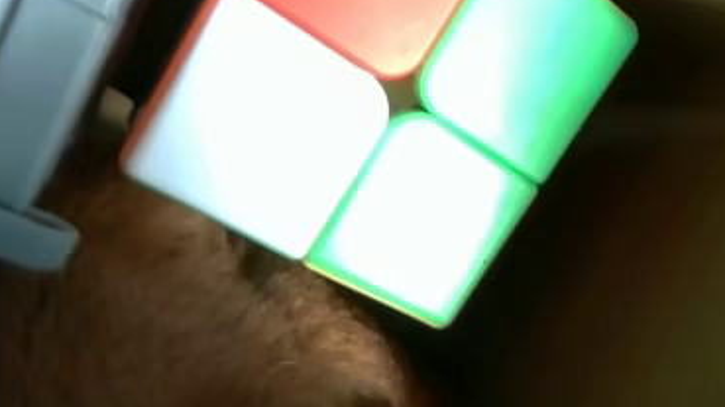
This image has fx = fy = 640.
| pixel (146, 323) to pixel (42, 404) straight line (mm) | 17 |
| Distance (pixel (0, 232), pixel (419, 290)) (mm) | 51 |
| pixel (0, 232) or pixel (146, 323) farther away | pixel (146, 323) |
